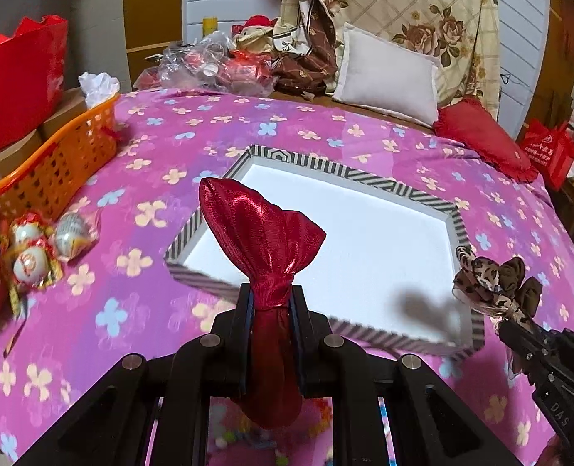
Which object lies further away from the lens, pixel 241,67 or pixel 64,353?
pixel 241,67
Which object lies further away from the lens, pixel 381,333 or pixel 241,151?
pixel 241,151
Which object lies further away from the lens, pixel 297,121 or pixel 93,297?
pixel 297,121
Camera-to-pixel 326,90 range (centimeters)? Number only.
79.6
I'd like to know the distance between pixel 297,121 and pixel 93,297. [centimeters] Number only.
50.8
